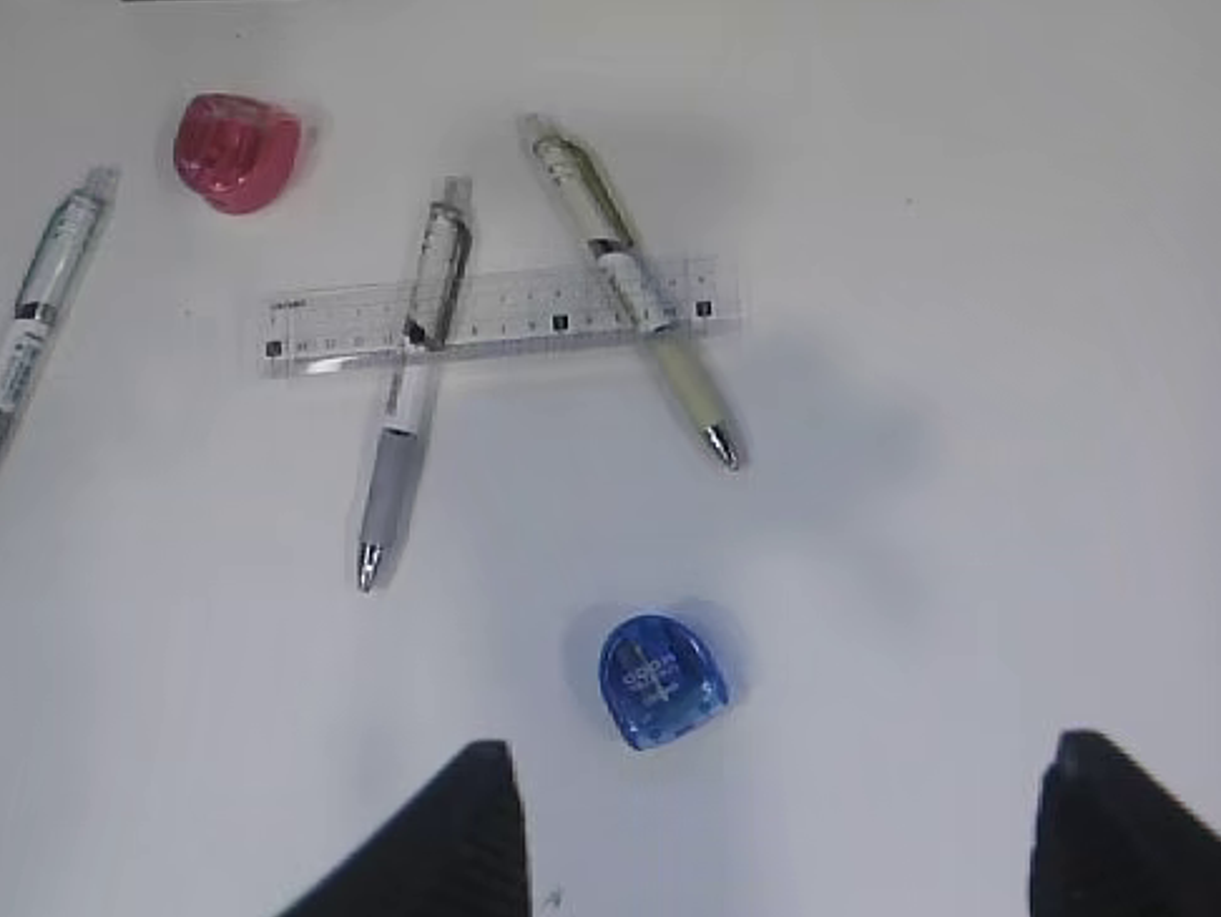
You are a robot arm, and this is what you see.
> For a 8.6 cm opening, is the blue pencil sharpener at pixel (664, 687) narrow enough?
yep
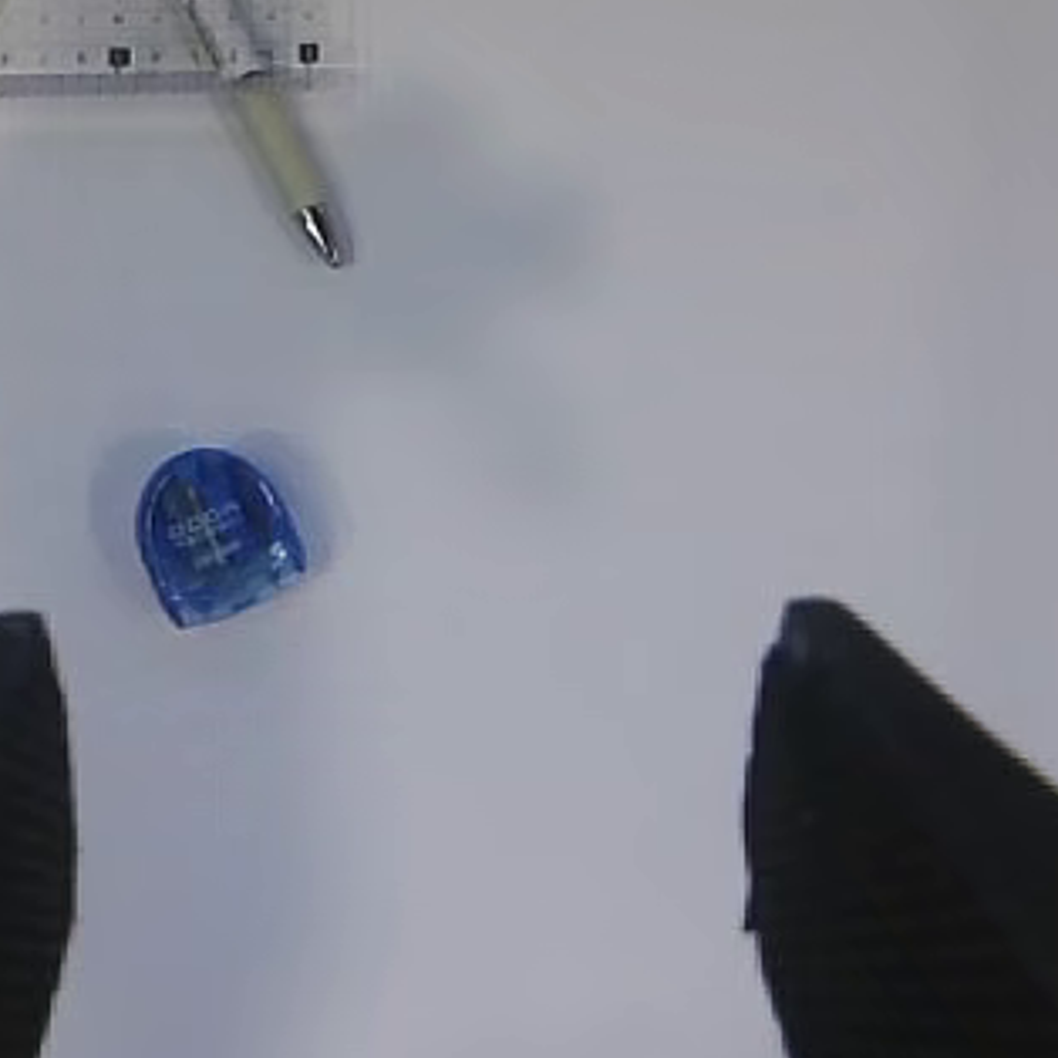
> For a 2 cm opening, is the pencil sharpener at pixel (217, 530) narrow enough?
nope
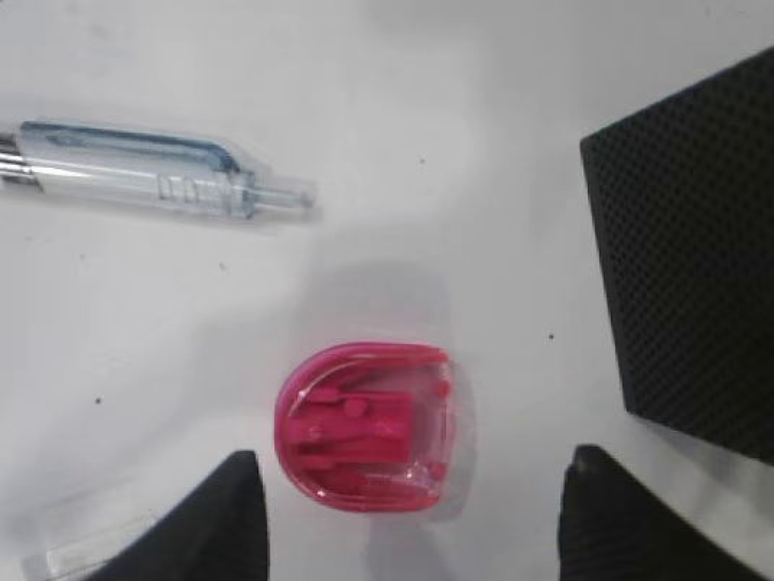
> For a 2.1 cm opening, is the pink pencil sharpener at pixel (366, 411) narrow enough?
nope
